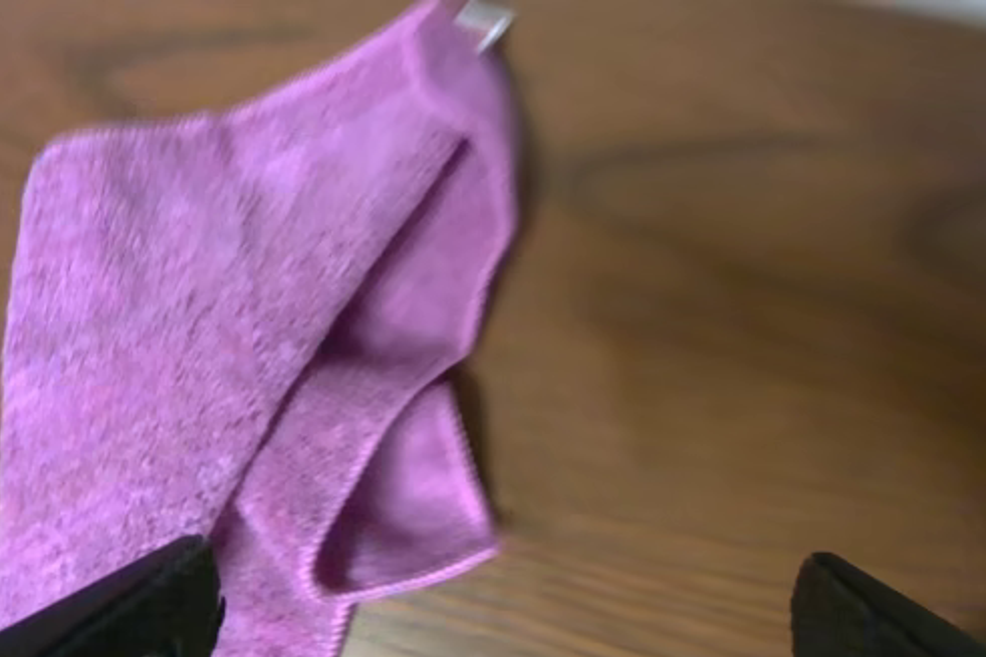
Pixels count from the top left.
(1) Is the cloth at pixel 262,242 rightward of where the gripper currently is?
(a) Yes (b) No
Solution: (b)
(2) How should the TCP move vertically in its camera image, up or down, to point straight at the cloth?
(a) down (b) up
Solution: (b)
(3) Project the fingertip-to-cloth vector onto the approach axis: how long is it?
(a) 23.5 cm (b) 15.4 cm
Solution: (b)
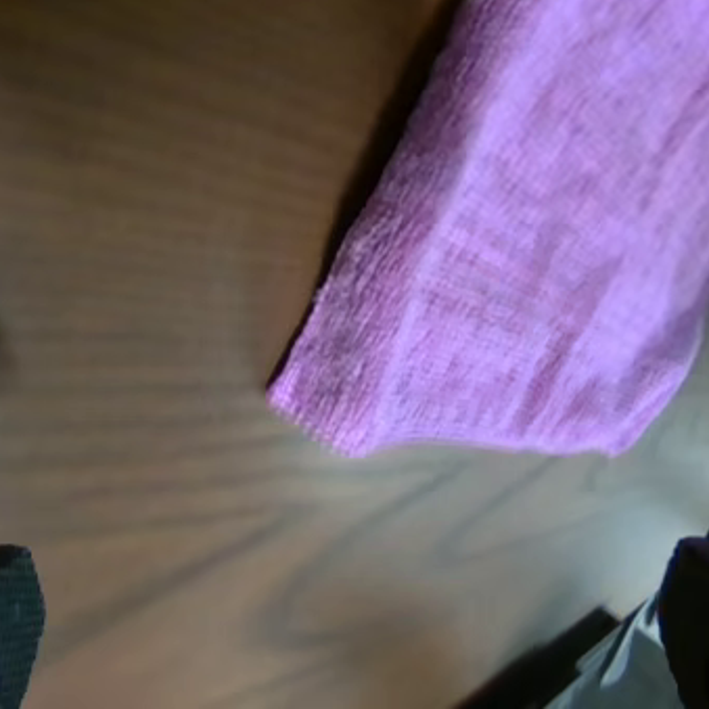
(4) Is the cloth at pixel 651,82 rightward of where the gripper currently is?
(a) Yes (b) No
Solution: (a)
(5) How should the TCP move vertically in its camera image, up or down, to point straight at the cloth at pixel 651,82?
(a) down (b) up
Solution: (b)
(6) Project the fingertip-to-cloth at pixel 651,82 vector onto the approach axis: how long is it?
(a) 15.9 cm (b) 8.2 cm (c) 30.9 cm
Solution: (a)
